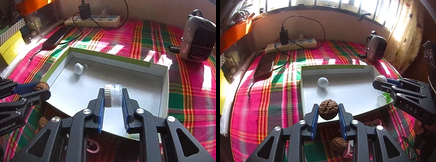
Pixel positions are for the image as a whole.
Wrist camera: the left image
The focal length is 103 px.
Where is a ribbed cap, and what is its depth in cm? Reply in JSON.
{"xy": [108, 95], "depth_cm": 10.1}
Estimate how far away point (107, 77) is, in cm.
22.1
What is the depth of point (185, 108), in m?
0.16
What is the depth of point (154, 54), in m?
0.27
